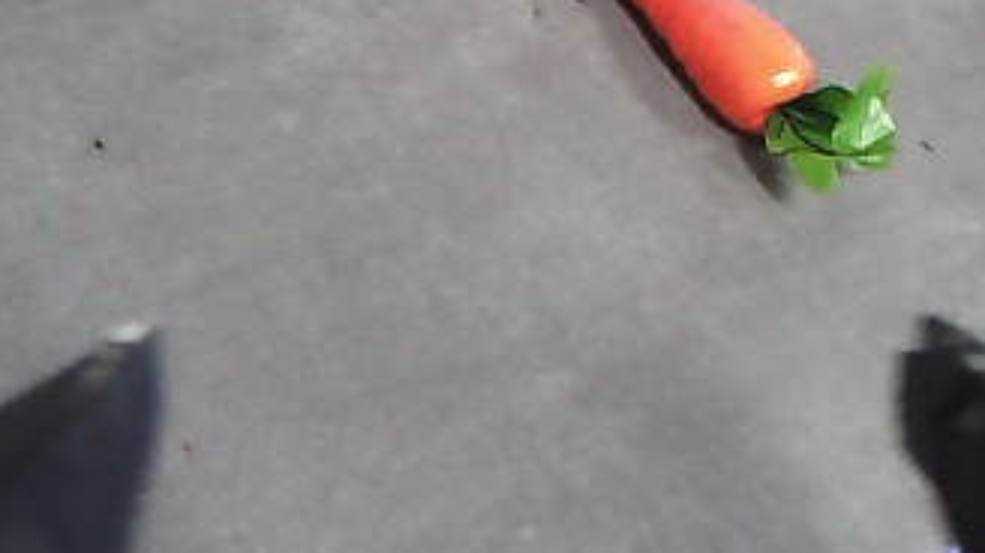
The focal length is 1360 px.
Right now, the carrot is 16.9in from the gripper tips.
